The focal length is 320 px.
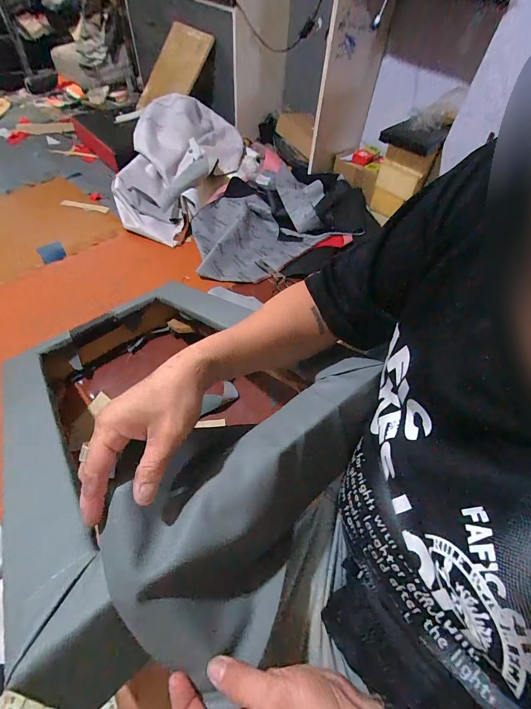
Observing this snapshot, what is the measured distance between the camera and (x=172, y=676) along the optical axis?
0.866 feet

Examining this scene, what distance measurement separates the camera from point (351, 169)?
4.074 ft

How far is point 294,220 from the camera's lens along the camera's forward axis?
1.165 metres

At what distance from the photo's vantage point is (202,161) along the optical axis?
1.144m

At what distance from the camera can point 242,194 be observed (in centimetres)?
118.8

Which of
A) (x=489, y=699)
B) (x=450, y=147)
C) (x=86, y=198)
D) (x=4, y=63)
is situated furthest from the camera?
(x=4, y=63)

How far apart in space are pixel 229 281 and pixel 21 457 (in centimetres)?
70.1

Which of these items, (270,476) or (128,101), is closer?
(270,476)

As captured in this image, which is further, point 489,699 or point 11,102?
point 11,102

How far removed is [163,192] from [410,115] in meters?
0.852

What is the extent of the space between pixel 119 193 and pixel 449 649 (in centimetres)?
132.7

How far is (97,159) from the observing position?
4.278ft

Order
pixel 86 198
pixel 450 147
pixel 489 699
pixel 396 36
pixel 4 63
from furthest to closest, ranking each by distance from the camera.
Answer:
pixel 4 63, pixel 86 198, pixel 396 36, pixel 450 147, pixel 489 699

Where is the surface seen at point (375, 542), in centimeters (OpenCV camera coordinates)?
(11.1, 19.0, 32.5)

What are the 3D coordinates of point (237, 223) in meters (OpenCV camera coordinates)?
(-0.095, -0.448, 1.104)

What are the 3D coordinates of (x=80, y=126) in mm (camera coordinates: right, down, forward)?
(-770, -949, 1339)

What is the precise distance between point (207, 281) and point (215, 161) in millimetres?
494

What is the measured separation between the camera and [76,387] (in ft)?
2.524

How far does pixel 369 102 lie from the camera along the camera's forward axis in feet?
4.275

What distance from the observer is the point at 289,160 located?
129.1 centimetres

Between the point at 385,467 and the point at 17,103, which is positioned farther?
the point at 17,103

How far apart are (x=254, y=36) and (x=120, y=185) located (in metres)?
0.705
